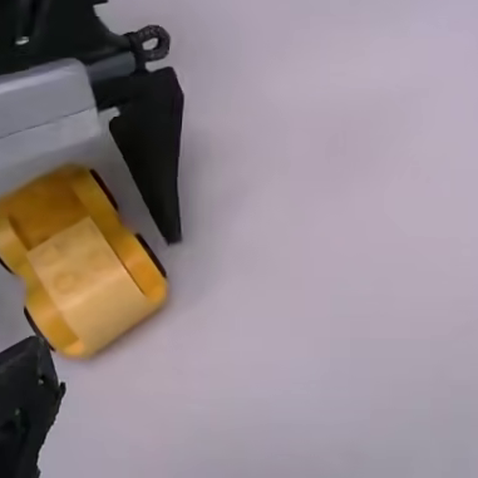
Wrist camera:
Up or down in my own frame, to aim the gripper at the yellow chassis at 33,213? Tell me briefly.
The gripper should go down.
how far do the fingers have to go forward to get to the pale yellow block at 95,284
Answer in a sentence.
To be level with the pale yellow block at 95,284, the gripper must still advance 10.0 cm.
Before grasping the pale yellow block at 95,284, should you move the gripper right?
No.
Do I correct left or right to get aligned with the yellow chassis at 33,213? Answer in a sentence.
The side of the gripper that the yellow chassis at 33,213 is on is the left.
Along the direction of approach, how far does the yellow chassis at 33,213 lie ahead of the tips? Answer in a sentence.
In the gripper's forward direction, the gap from the tips to the yellow chassis at 33,213 measures 13.6 cm.
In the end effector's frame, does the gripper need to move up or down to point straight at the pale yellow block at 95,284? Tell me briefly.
Move down.
